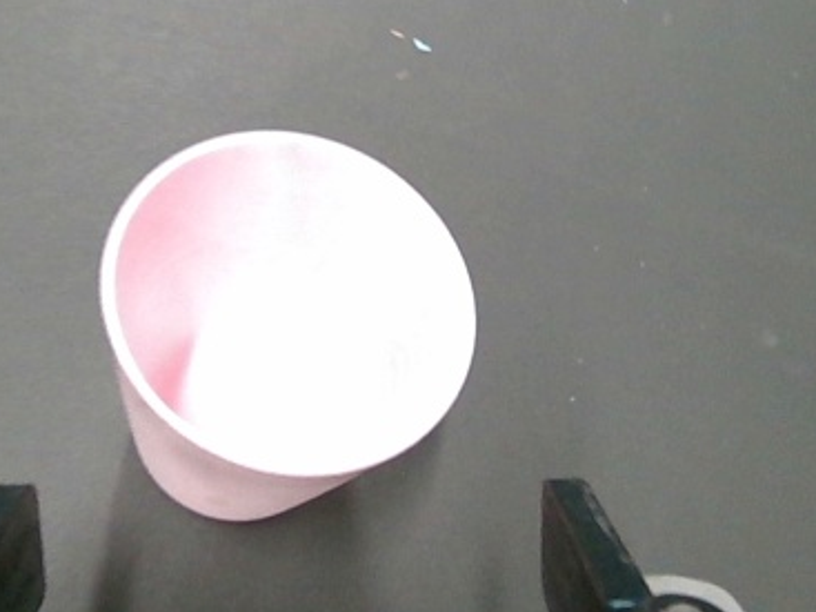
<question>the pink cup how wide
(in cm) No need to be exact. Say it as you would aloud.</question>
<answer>Seven centimetres.</answer>
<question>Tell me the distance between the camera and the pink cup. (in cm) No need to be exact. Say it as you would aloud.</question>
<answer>Twenty-two centimetres.</answer>
